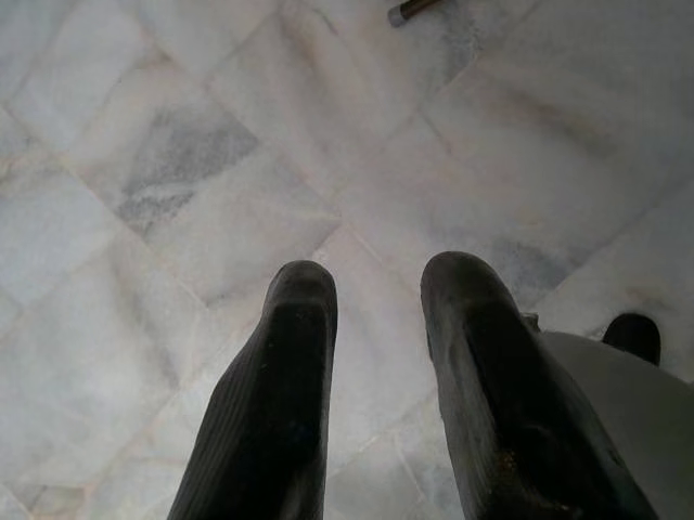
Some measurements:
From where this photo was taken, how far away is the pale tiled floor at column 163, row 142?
About 700 millimetres from the camera.
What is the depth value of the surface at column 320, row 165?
The surface at column 320, row 165 sits about 664 millimetres away.
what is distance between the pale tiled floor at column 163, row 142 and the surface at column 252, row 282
Roughly 267 millimetres in a straight line.
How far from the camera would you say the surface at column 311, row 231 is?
Around 664 millimetres.
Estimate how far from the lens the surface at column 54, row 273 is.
I'd say 722 millimetres.
